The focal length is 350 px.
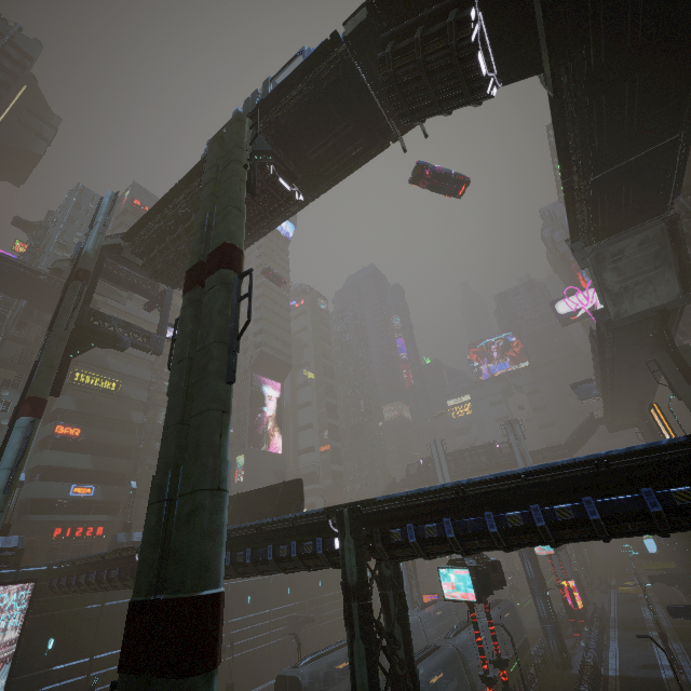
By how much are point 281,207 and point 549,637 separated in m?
41.5

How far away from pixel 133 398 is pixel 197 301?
136 feet

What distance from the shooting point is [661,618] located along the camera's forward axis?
133ft

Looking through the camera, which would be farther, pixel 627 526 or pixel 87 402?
pixel 87 402

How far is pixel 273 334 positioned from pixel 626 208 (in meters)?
59.7

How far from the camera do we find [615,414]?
4916cm

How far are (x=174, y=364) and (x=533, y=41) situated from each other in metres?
17.4

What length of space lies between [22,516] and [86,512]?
5.42 meters

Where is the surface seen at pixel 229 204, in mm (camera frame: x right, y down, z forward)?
(-3934, -4776, 11711)

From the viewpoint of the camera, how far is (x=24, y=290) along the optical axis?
37.2 meters

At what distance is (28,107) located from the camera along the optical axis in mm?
53562

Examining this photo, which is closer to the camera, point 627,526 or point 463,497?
point 627,526

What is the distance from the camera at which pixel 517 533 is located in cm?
1046

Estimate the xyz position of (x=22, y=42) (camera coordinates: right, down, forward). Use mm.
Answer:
(-48932, -45828, 52281)

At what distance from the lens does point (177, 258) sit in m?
22.5

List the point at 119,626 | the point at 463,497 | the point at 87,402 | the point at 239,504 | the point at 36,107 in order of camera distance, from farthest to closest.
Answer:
the point at 36,107 → the point at 87,402 → the point at 119,626 → the point at 239,504 → the point at 463,497

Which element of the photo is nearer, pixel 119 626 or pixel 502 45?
pixel 502 45

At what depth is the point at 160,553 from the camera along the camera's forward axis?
711 centimetres

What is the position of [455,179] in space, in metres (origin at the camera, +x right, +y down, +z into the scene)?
(8.16, -12.34, 25.73)

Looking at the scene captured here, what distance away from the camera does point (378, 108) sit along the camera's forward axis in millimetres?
17109

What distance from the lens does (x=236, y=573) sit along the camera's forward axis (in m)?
15.7

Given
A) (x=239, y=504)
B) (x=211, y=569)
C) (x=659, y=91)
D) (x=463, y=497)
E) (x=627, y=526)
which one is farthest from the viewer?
(x=239, y=504)

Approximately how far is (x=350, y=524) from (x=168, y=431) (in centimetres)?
787
